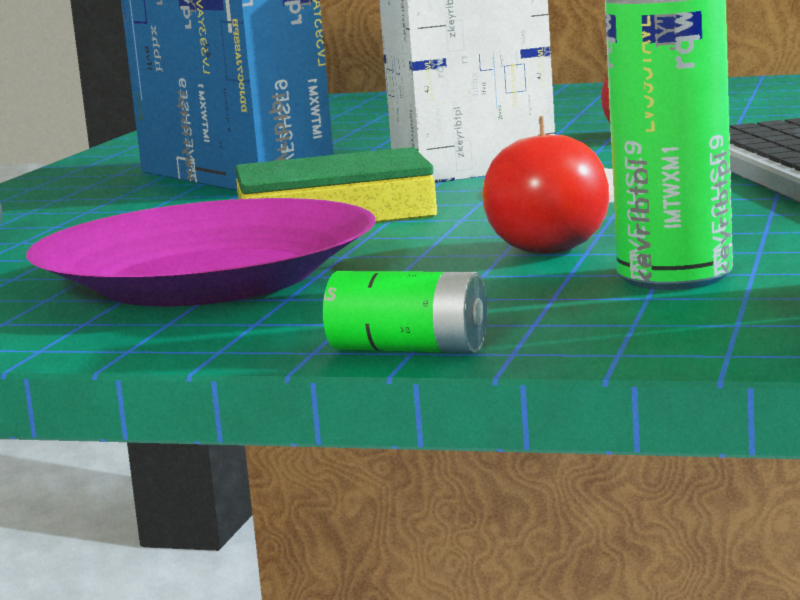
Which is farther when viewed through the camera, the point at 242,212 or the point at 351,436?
the point at 242,212

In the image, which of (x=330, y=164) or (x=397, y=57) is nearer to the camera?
(x=330, y=164)

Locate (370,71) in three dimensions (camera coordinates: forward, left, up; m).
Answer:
(1.502, 0.027, 0.212)

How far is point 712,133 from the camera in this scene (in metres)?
0.715

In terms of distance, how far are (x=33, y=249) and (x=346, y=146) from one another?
42.7 cm

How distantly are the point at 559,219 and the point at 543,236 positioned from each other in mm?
12

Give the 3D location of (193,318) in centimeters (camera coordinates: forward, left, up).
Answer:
(75.0, 9.6, -0.9)

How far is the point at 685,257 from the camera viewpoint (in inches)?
28.51

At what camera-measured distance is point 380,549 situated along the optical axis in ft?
5.353

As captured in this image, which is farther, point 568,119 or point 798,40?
point 798,40

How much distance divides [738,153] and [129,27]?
436mm

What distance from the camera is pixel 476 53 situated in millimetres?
1022

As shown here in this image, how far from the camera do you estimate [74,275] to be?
2.473ft

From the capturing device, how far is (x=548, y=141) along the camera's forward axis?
2.632ft

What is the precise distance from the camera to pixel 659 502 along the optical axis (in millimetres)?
1535

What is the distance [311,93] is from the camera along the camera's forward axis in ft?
3.444

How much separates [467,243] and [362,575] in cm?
85.0
